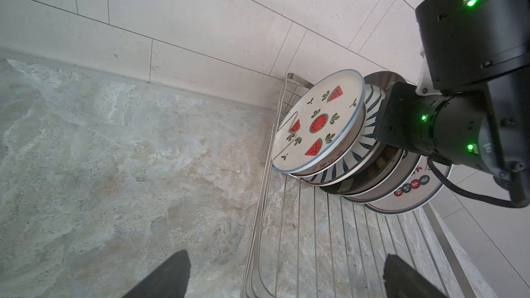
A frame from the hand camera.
<question>What distance separates the plates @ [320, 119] from the camera, in metres? Roughly is fine.</question>
<answer>0.36</answer>
<question>left or right to line up w/ the plates?</question>
<answer>right</answer>
